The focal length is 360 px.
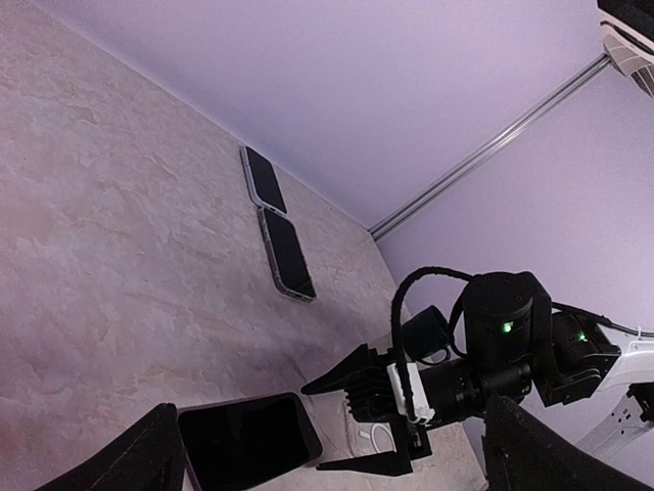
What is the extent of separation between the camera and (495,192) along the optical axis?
90.0 centimetres

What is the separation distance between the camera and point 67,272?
22.0cm

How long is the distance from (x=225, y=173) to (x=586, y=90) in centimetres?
101.6

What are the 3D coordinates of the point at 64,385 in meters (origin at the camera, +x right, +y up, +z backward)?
(-0.165, -0.087, -0.172)

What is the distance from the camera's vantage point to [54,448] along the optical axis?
141 millimetres

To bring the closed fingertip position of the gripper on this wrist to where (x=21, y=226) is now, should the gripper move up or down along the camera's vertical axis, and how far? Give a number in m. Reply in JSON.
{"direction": "up", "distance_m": 0.065}

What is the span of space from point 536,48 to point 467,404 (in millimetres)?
871

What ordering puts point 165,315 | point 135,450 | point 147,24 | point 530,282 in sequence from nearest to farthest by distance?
point 135,450 < point 530,282 < point 165,315 < point 147,24

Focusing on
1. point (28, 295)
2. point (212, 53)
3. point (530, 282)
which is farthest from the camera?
point (212, 53)

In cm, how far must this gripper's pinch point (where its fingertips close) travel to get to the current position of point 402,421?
18.6

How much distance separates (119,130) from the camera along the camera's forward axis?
1.188 ft

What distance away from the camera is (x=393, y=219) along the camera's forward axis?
3.390 feet

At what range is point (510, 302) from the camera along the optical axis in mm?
248

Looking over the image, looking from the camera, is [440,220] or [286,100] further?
[440,220]

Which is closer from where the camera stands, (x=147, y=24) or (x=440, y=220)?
(x=147, y=24)

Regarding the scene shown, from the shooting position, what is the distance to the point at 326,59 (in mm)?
613

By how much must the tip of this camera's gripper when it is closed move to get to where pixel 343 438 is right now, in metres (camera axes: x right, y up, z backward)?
(0.016, -0.164, -0.271)

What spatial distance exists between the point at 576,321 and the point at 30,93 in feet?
1.943

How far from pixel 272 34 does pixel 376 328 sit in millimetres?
550

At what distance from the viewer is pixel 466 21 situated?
0.616m

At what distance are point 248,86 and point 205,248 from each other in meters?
0.369

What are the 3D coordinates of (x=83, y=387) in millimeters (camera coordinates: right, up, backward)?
(-157, -90, -182)

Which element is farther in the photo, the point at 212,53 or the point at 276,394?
the point at 212,53

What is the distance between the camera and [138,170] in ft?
1.171

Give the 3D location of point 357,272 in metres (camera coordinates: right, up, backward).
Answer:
(0.058, -0.053, -0.722)

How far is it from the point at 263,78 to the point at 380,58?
0.769 ft

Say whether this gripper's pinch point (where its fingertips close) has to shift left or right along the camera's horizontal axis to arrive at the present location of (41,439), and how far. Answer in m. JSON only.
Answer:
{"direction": "left", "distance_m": 0.164}
